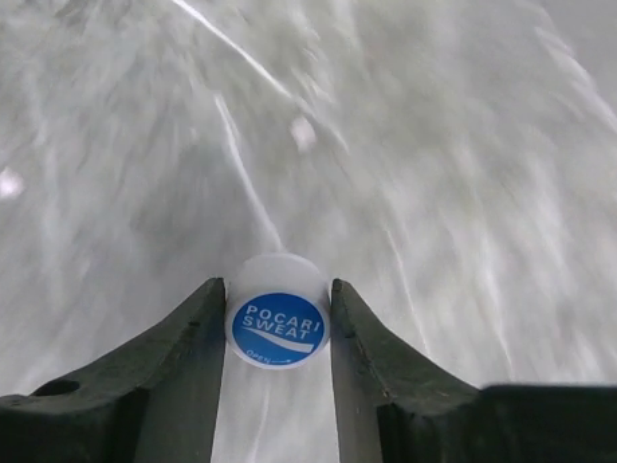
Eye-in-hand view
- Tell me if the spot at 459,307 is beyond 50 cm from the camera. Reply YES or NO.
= NO
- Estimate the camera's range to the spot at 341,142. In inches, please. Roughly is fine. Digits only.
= 8
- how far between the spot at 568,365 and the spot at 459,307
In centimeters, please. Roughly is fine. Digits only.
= 7
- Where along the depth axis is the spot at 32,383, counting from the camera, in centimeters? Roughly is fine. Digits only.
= 23
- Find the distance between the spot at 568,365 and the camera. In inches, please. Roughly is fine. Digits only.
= 10
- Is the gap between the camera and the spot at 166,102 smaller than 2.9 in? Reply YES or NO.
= NO
